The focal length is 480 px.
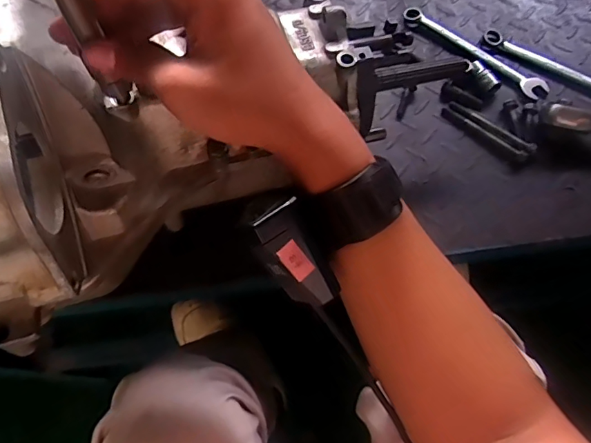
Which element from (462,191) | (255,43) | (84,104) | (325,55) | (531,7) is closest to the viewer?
(255,43)

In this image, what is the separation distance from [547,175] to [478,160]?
0.071 metres

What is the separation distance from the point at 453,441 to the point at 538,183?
0.297 meters

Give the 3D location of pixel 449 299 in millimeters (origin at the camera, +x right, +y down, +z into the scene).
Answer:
(92, 46, 288)

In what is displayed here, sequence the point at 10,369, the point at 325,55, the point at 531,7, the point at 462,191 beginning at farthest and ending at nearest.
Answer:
the point at 10,369 → the point at 531,7 → the point at 462,191 → the point at 325,55

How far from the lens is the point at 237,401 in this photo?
0.445 m

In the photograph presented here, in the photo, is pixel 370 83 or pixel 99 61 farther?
pixel 370 83

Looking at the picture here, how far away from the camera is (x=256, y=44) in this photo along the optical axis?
0.789ft

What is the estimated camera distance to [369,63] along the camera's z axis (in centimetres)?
37.1

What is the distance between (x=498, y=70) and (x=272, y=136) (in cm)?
38.4

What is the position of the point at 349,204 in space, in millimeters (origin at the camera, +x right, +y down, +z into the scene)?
(31, -10, 274)

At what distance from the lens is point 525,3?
1.859ft

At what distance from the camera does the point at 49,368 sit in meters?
0.868

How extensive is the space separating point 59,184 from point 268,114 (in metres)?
0.146

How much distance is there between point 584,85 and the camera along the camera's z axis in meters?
0.512

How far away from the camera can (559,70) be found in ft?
1.717

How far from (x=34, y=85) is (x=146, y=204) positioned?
4.36 inches

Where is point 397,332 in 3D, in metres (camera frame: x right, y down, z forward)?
(0.062, 0.067, 0.296)

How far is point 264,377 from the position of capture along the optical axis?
31.51 inches

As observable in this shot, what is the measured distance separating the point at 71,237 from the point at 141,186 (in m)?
0.064

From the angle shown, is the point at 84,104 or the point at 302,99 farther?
the point at 84,104

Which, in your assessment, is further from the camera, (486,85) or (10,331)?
(486,85)

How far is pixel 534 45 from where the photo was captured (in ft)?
1.774
